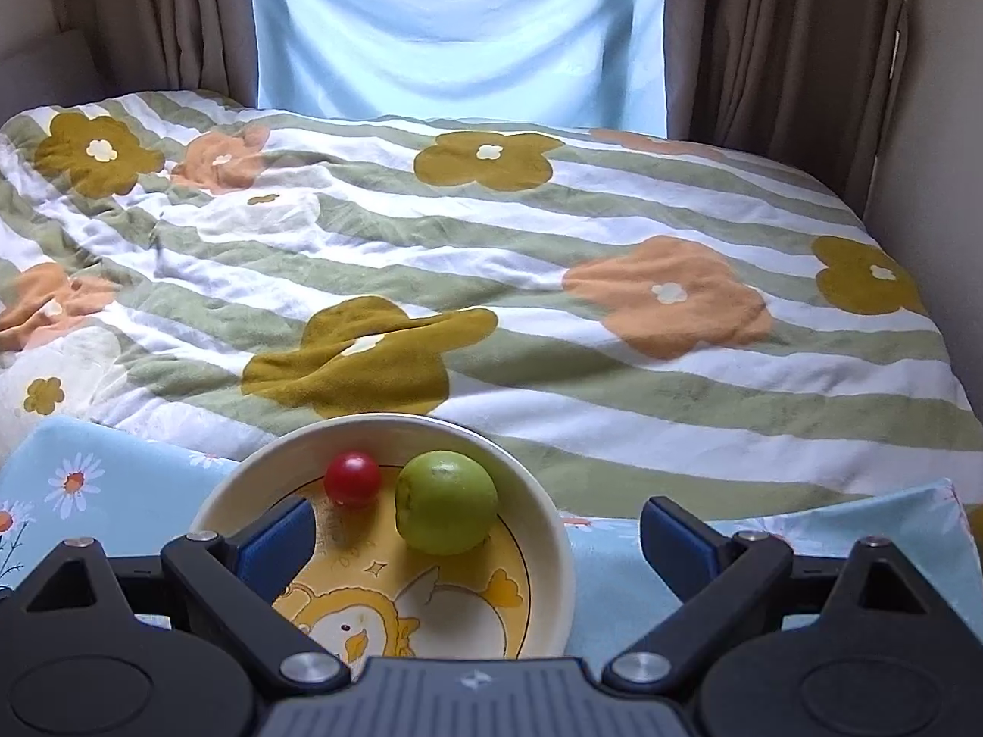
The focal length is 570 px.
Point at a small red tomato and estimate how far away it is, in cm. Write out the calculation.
Location: (352, 479)
Edges: (346, 507), (360, 452)
Size in pixels = √((360 - 346)² + (507 - 452)²) = 57 px
True size ≈ 3.1 cm
Depth = focal length · true size / size in pixels = 570 · 3.1 / 57 = 31.0 cm
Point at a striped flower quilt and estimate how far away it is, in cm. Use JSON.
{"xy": [468, 269], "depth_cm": 78.6}
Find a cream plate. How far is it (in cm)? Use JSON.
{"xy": [555, 549], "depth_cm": 26.0}
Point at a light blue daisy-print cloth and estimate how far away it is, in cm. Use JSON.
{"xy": [59, 481], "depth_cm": 32.4}
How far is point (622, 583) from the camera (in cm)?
27.9
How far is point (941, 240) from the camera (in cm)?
78.9
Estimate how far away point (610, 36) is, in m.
1.218
